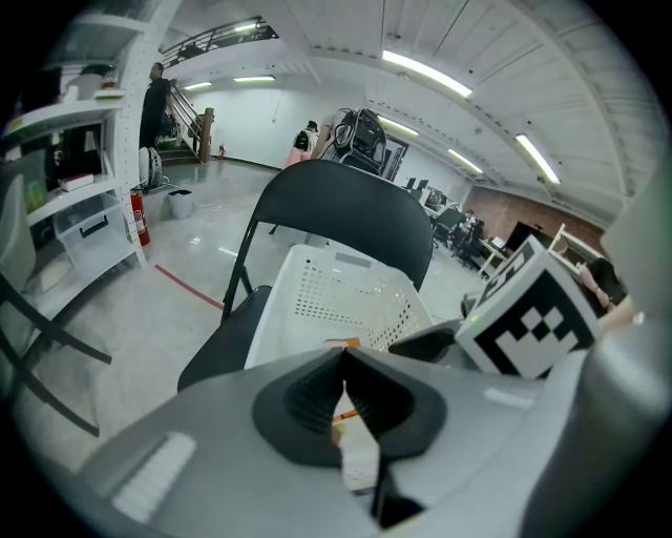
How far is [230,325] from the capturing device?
32.4 centimetres

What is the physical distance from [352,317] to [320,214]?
27.5 centimetres

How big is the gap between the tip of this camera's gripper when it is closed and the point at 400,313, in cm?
24.3

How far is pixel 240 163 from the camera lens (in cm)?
344.1

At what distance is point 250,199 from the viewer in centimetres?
206.4

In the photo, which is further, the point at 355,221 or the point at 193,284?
the point at 193,284

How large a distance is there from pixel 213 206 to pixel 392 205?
2.18m

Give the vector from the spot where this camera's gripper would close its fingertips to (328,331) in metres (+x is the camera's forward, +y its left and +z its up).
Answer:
(0.288, 0.042, -0.111)

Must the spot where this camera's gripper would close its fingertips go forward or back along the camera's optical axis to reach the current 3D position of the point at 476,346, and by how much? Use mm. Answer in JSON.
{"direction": "back", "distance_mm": 43}

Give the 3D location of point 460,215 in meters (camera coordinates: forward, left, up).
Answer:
(2.256, -2.036, 0.908)

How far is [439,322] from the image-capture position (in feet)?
4.13

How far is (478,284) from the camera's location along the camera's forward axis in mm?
2639

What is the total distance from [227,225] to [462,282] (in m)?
3.46

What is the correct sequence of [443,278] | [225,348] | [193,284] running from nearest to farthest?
[225,348] → [193,284] → [443,278]

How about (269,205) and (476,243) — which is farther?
(476,243)

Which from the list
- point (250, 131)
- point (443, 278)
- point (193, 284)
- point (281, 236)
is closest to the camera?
point (193, 284)

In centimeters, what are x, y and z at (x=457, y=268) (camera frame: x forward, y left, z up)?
(285.7, -240.8, 1.1)

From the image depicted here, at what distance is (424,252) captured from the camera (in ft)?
1.12

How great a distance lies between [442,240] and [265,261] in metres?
2.71

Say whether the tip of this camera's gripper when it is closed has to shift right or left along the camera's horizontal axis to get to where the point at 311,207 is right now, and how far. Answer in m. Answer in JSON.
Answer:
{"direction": "left", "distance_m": 0.075}

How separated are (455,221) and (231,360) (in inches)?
123.18

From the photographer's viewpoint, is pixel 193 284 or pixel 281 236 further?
pixel 281 236

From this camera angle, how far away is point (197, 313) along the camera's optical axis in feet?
2.15

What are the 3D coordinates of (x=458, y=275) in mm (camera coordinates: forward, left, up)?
(2519, -2150, -125)

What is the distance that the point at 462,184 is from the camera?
412.8 centimetres

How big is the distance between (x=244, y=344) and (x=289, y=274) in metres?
0.21

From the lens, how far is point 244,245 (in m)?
0.34
